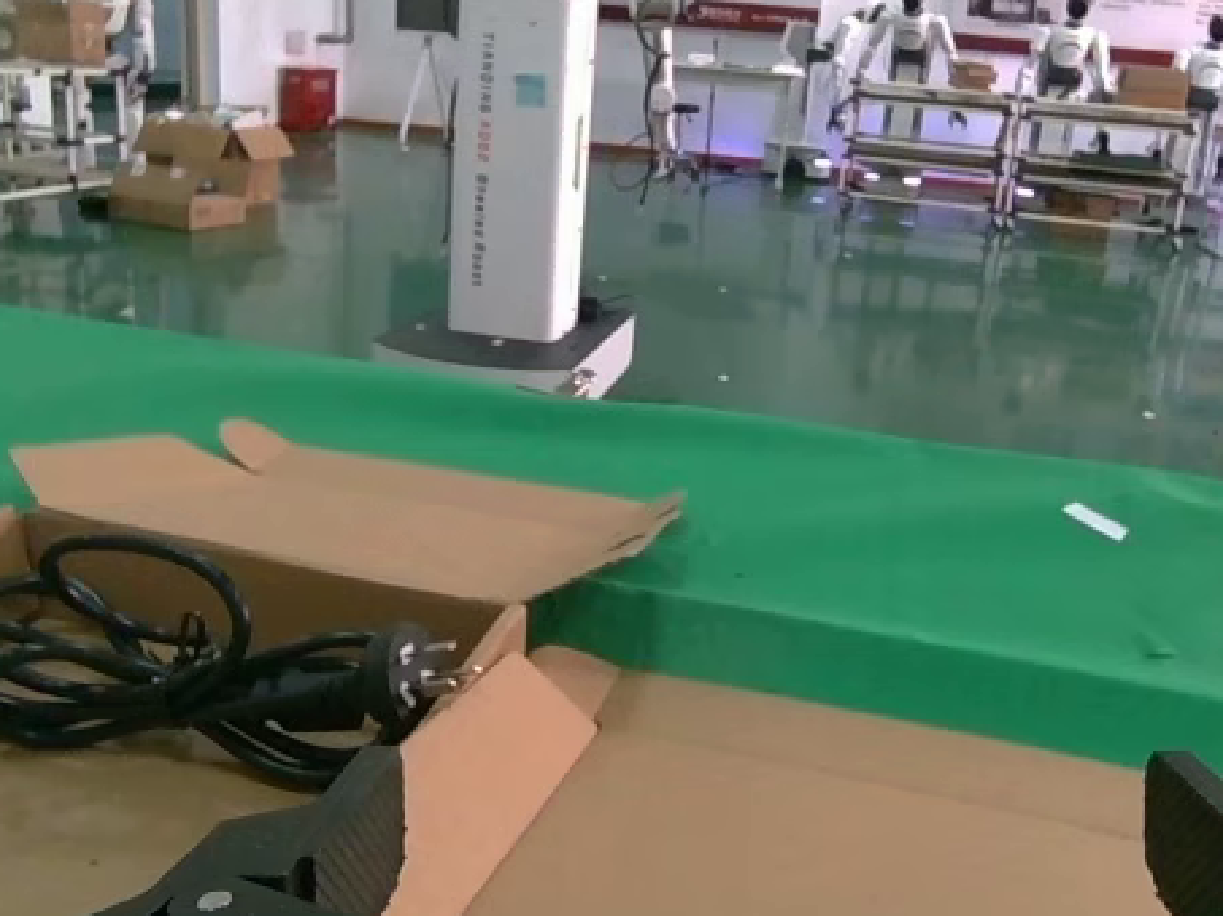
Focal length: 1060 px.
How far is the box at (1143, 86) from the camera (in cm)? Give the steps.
Actual size ≈ 36.5 cm
Edge pixels: (1117, 83), (1187, 91)
Size in pixels = √((1187 - 1117)² + (91 - 83)²) = 70 px
Distance from the camera = focal length × actual size / size in pixels = 1060 × 36.5 / 70 = 552.7 cm
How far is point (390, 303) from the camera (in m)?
3.86
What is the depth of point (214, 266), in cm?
415.9
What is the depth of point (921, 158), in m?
5.97
